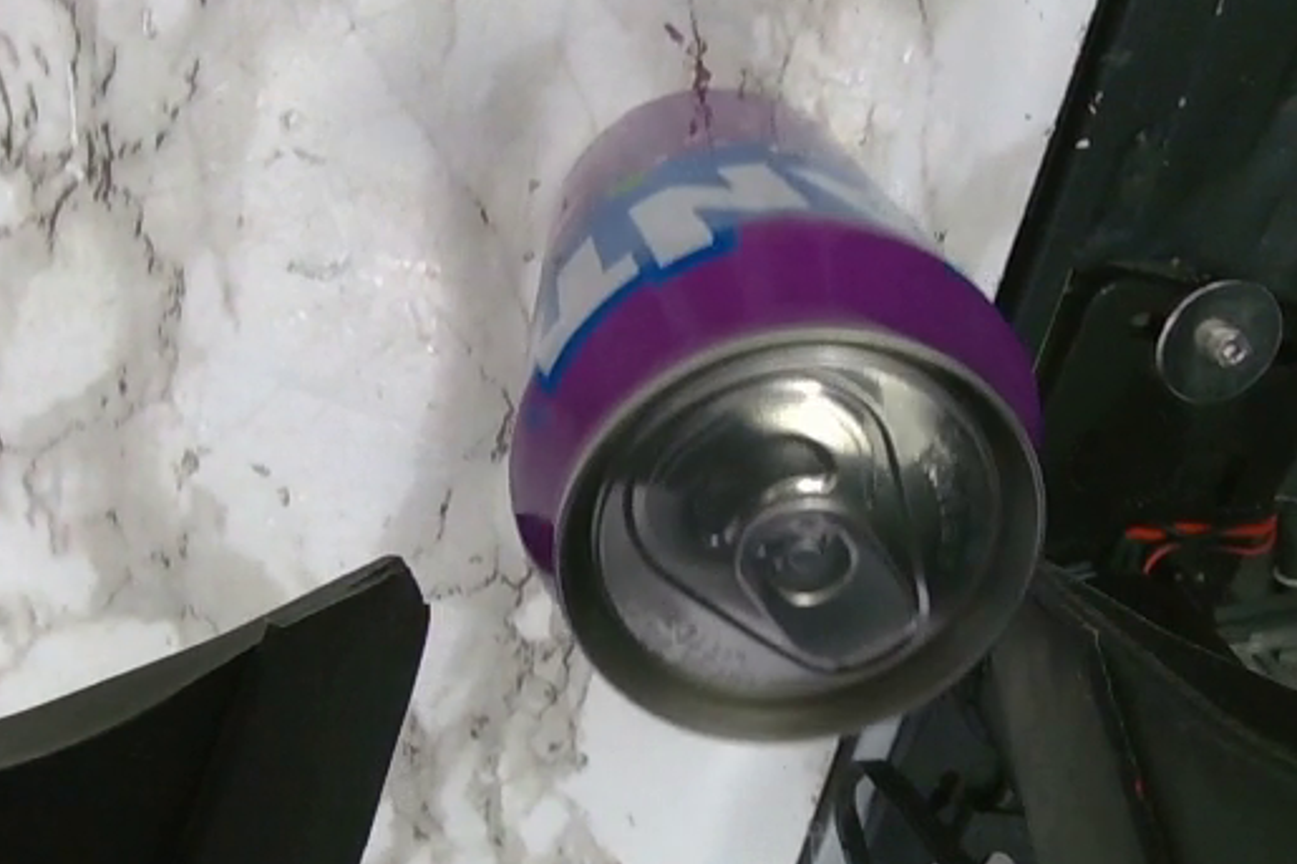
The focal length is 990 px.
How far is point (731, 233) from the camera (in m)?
0.105
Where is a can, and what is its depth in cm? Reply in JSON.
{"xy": [774, 469], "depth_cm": 10.3}
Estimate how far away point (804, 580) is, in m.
0.109
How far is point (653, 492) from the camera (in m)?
0.104
